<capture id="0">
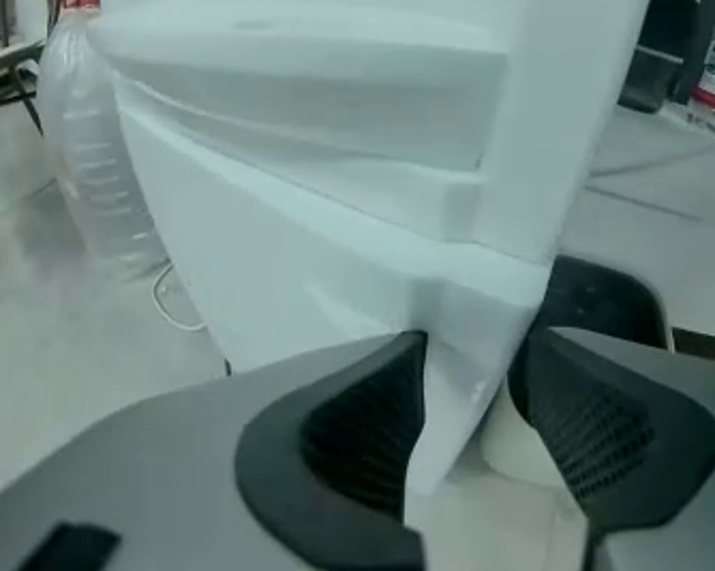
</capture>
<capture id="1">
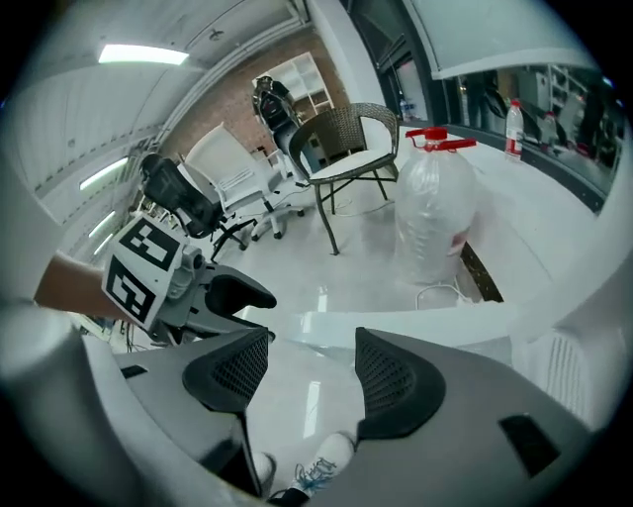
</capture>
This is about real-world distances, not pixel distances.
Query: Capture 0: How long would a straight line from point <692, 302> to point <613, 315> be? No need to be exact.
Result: Roughly 16 cm in a straight line.
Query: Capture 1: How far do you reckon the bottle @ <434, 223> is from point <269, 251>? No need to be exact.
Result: They're about 106 cm apart.
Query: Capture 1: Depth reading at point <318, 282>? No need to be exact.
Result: Roughly 76 cm from the viewpoint.
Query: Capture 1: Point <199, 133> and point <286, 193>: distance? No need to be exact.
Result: Roughly 274 cm in a straight line.
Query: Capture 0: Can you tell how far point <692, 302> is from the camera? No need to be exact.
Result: Roughly 34 cm.
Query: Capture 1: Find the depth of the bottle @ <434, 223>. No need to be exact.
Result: Close to 35 cm.
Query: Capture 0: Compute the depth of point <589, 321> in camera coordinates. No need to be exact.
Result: The camera is 37 cm from point <589, 321>.
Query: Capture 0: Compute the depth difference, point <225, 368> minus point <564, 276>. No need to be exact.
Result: Looks like 15 cm.
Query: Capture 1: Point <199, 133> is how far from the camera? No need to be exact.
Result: Maybe 218 cm.
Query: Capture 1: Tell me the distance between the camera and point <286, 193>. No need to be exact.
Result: Maybe 193 cm.
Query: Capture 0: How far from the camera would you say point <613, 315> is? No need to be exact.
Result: Close to 35 cm.
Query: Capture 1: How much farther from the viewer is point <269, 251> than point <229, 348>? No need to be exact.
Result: About 108 cm further away.
